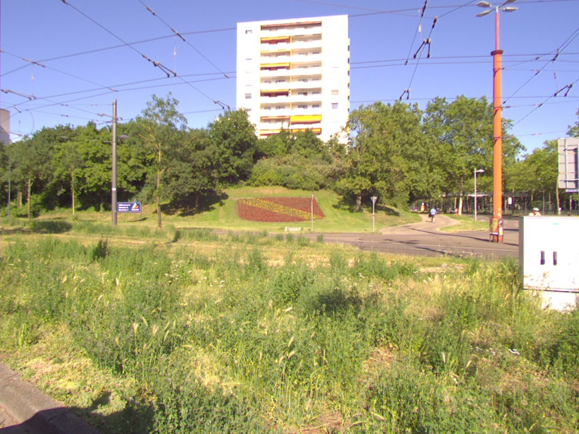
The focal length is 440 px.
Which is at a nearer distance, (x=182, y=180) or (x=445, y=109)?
(x=182, y=180)

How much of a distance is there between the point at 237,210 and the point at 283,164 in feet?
39.5

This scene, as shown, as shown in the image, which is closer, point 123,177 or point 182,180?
point 182,180

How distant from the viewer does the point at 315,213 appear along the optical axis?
1834 inches

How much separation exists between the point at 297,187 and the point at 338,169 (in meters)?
6.08

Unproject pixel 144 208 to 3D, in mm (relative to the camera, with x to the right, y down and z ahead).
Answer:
(-17582, -958, 52334)

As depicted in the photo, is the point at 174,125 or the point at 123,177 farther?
the point at 123,177

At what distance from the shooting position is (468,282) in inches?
339

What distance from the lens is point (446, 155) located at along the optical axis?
73.3 metres

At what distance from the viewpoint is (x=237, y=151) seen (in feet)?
173

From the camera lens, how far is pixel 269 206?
1891 inches

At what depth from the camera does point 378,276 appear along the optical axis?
9012mm

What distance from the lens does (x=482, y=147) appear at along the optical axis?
69012 millimetres

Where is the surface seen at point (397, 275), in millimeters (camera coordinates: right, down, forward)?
(2042, 1074, 8588)

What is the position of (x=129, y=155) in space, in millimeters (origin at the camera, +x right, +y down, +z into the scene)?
(-20112, -7600, 53988)

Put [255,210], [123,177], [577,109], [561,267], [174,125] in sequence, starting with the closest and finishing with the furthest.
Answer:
[561,267]
[174,125]
[255,210]
[123,177]
[577,109]

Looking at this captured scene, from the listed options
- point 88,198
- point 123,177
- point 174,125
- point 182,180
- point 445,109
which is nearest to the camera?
point 174,125

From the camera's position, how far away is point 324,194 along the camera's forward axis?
5312 centimetres

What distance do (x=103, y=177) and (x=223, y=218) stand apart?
16396mm

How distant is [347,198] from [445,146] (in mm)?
31716

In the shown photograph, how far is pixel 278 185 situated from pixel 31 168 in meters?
27.7

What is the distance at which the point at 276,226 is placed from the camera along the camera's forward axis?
4066 cm

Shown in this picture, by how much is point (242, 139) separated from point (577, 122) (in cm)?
4198
